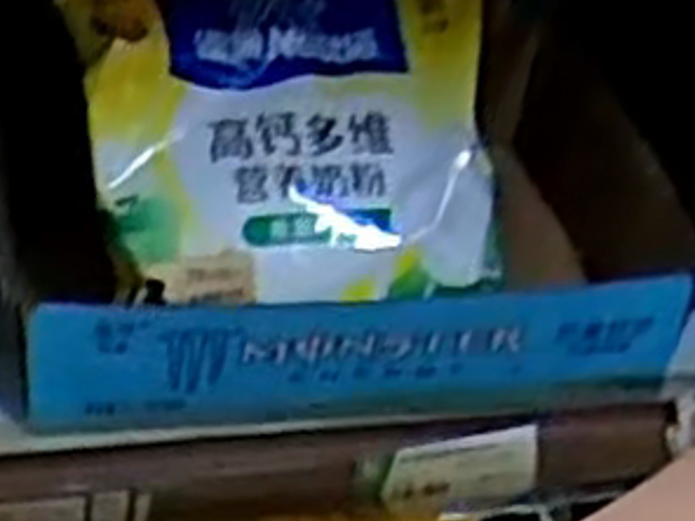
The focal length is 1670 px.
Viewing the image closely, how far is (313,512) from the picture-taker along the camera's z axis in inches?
24.93

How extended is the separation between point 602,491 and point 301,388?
5.60 inches

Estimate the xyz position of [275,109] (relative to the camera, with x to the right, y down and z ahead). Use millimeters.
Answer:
(-26, -55, 606)

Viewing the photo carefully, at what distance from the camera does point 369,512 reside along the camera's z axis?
64.0 centimetres

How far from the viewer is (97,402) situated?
58.6 cm

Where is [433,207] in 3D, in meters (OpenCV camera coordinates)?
(0.030, -0.019, 0.605)

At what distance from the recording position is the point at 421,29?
0.639 meters

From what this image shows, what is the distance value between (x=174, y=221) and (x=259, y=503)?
0.376ft

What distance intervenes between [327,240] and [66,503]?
0.433ft

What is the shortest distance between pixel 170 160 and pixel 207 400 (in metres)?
0.087

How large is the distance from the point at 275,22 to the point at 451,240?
0.339 ft

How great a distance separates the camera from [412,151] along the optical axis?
24.22 inches

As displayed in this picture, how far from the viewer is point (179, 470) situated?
60.4 cm

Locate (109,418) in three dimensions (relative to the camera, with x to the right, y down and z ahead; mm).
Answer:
(-85, 57, 591)

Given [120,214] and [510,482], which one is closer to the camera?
[120,214]

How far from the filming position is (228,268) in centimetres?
58.2

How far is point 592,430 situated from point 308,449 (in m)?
0.112

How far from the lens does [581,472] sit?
0.662 m

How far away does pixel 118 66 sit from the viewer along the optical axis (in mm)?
590

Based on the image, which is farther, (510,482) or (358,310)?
(510,482)
